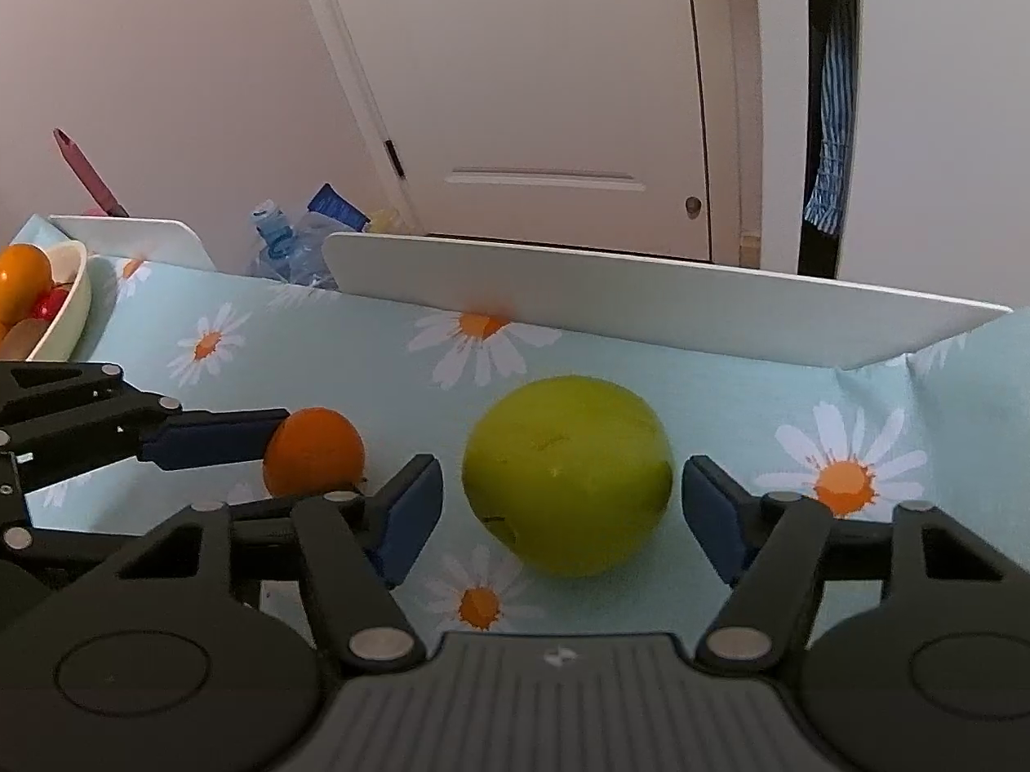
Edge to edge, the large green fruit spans forty-nine millimetres.
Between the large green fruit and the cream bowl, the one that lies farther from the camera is the cream bowl.
